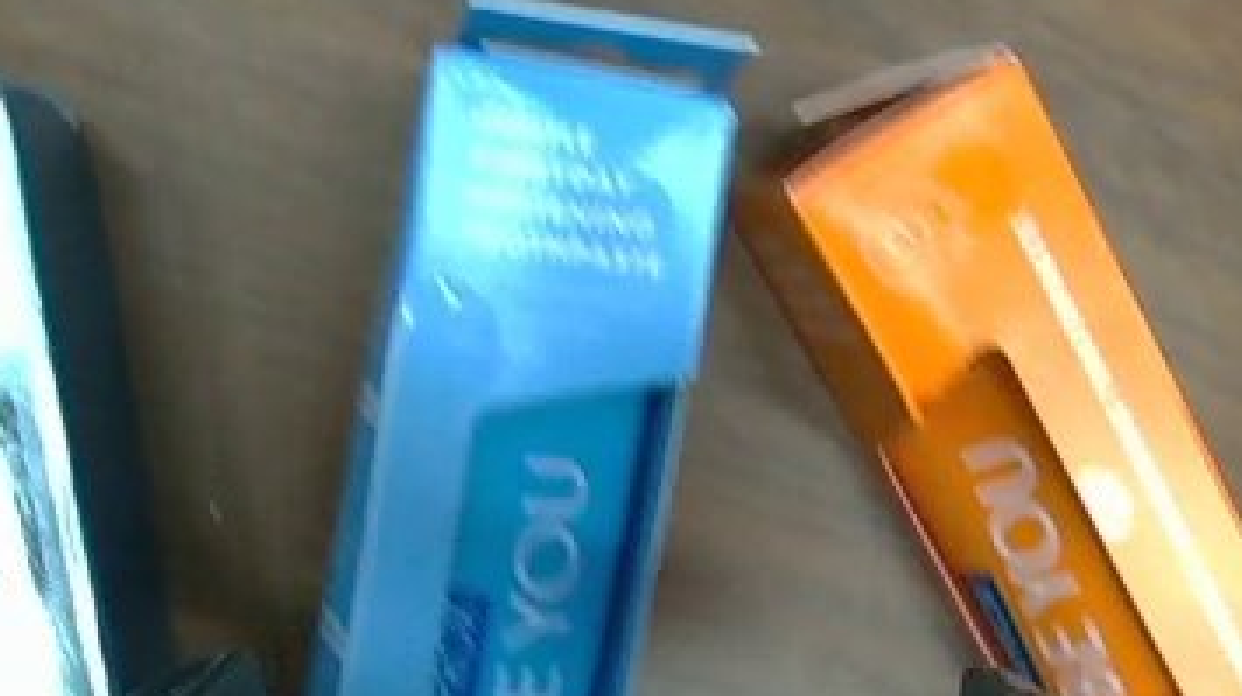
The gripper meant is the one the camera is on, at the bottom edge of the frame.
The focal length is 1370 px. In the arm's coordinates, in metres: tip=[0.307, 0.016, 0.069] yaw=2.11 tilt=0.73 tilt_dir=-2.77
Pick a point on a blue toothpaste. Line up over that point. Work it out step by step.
Blue toothpaste: pixel (554, 484)
Going straight down, the gripper lands at: (577, 621)
Error right in the image ≈ -0.003 m
Error up in the image ≈ 0.018 m
Image right, in the arm's axes = (cos(yaw), sin(yaw)) = (cos(2.11), sin(2.11)) = (-0.513, 0.858)
Image up, in the arm's axes = (-sin(yaw), cos(yaw)) = (-0.858, -0.513)
Move = error right × image right + error up × image up = -0.003 × (-0.513, 0.858) + 0.018 × (-0.858, -0.513) = (-0.014, -0.012) m
New position = tip + move = (0.307, 0.016) + (-0.014, -0.012) = (0.293, 0.004) m
Distance to move = √((-0.014)² + (-0.012)²) = 0.018 m
Lined up before the move (within 0.02 m)? 0.018 < 0.02, so yes
